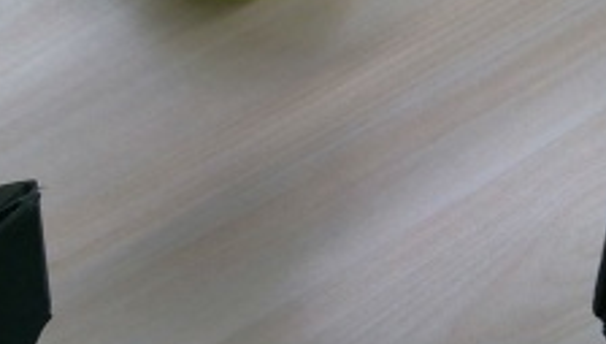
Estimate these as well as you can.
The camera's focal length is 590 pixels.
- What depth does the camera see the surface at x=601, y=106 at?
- 19.7cm
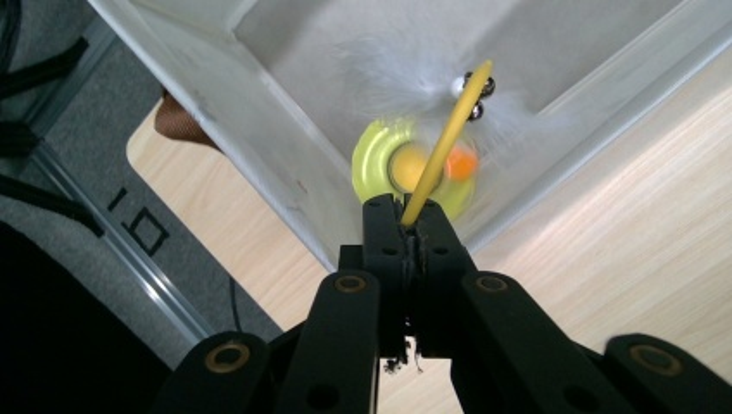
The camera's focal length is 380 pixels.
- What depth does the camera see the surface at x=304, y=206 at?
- 21.8cm
